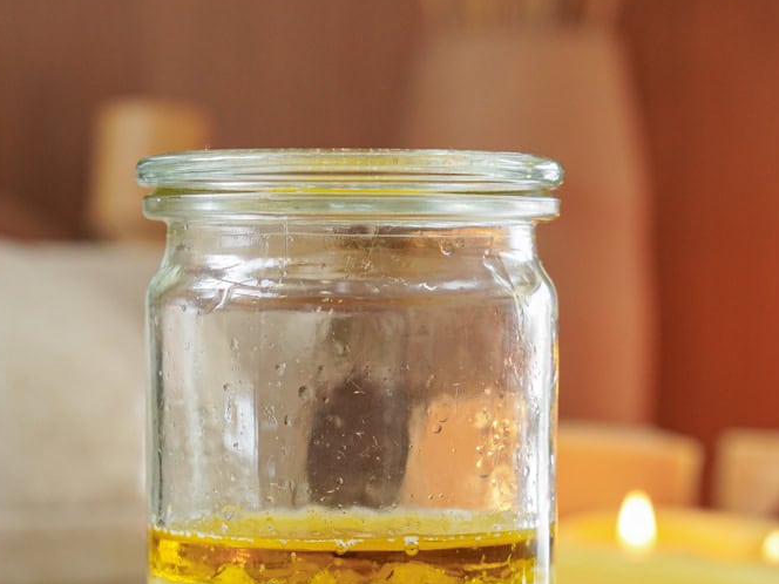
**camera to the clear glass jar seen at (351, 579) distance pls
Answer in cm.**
44.6

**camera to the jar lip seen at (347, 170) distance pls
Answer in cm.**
44.4

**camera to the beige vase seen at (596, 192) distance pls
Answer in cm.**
90.6

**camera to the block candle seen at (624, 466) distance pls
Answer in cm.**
79.7

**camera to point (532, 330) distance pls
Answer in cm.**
46.9

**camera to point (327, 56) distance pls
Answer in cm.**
96.1

